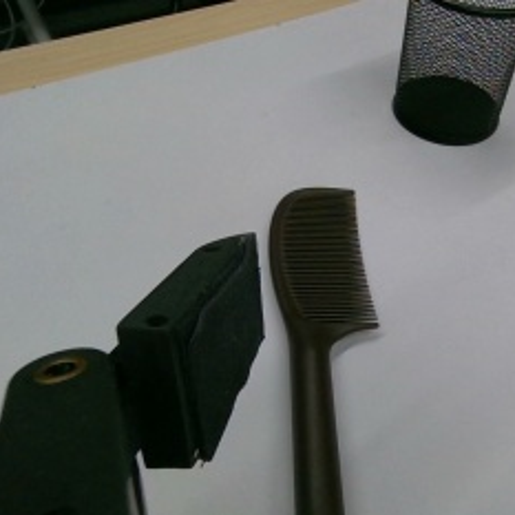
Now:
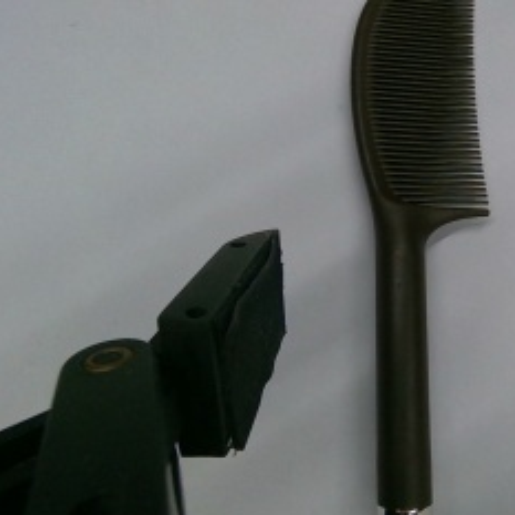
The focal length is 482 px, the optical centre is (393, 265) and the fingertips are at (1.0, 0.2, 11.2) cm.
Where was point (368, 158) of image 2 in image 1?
[281, 292]
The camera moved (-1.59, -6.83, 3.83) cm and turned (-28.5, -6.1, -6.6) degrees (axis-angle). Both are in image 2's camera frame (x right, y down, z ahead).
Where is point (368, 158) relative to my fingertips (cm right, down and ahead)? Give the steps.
Same point in image 1: (281, 292)
Lens distortion: small
Without the rotation = (281, 292) rotated by (28.5, 6.1, 6.6) degrees = (338, 28)
Parallax in y = 28 − 158 = -130 px
Pixels from centre = 28 − 265 = -237 px
Depth = (focal length × move down − pixels from centre × move ahead) / parallax = (482 × (-6.83) − (-237) × 3.83) / (-130) = (-3292.06 − (-907.71)) / (-130) = -2384.35 / (-130) = 18.3 cm
Right of the camera = (x − centre x) × depth / focal length = (368 − 393) × 18.3 / 482 = -0.9 cm
Down from the camera = (y − centre y) × depth / focal length = (158 − 265) × 18.3 / 482 = -4.1 cm
From the fingertips = (right, down, depth) − fingertips = (-0.9, -4.1, 18.3) − (1.0, 0.2, 11.2) = (-1.9, -4.3, 7.1) cm
Between the fingers? no
